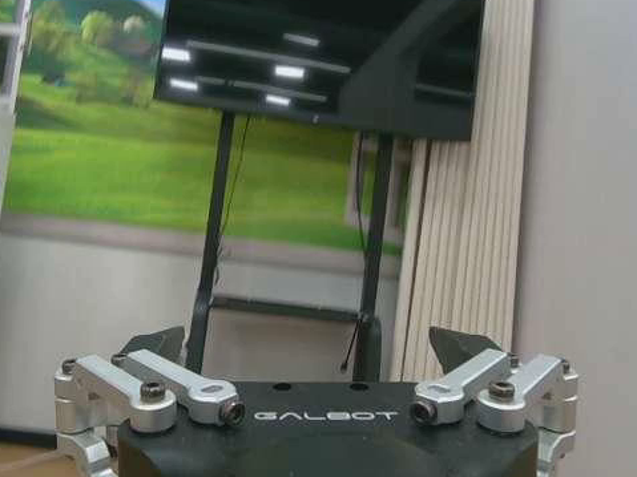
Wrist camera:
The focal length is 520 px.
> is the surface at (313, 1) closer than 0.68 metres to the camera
Nope.
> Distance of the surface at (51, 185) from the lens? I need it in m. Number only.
1.69
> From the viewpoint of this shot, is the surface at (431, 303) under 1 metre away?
Nope.
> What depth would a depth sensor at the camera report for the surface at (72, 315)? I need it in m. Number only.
1.70
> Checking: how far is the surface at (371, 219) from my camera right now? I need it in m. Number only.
1.70
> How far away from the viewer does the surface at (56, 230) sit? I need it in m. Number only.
1.69
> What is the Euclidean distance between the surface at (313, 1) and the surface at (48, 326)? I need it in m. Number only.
1.35
